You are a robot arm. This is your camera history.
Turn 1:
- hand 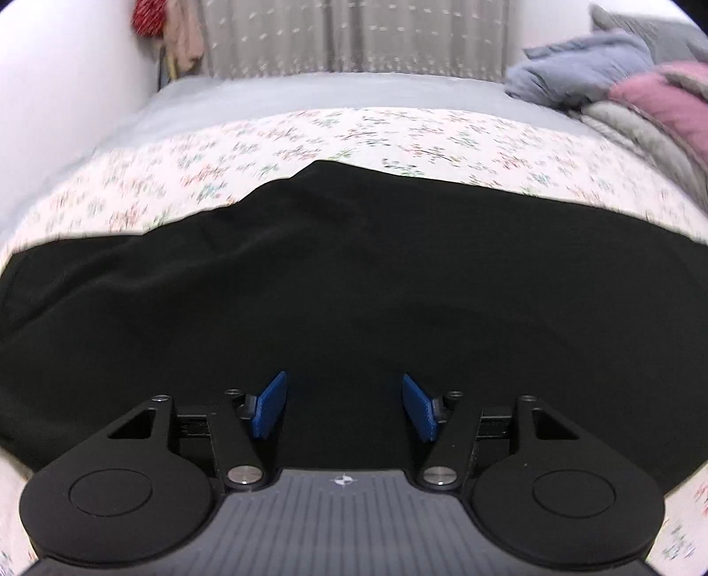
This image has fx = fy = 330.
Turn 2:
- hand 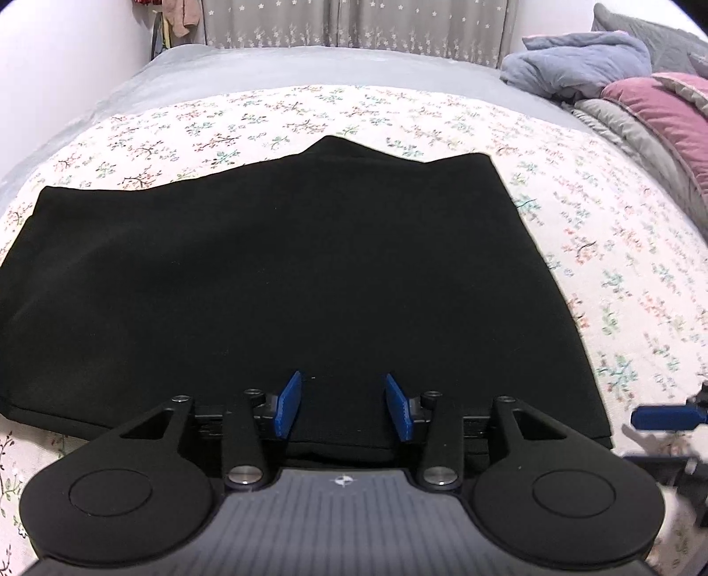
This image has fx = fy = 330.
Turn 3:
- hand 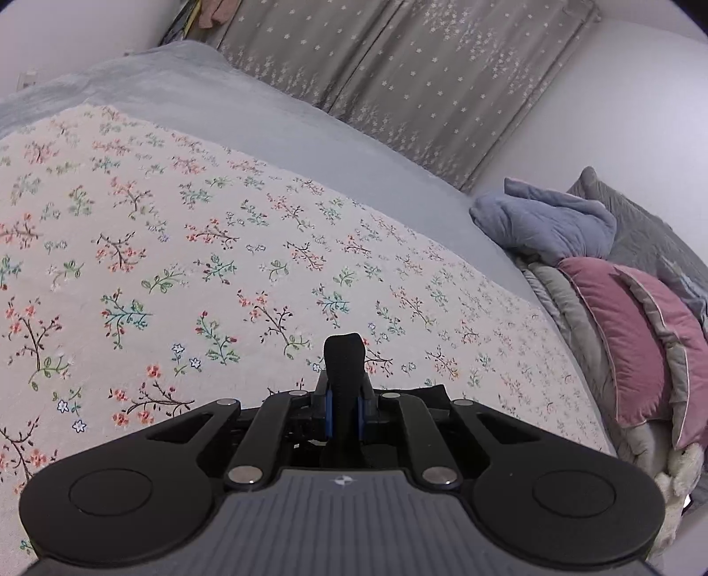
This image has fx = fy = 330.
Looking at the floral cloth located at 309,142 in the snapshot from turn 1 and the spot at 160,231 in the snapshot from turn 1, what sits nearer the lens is the spot at 160,231 in the snapshot from turn 1.
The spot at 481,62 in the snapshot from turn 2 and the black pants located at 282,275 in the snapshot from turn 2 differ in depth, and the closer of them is the black pants located at 282,275 in the snapshot from turn 2.
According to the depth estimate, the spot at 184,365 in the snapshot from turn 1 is 6.0 inches from the camera.
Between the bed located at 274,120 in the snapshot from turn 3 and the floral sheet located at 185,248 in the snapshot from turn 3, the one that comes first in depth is the floral sheet.
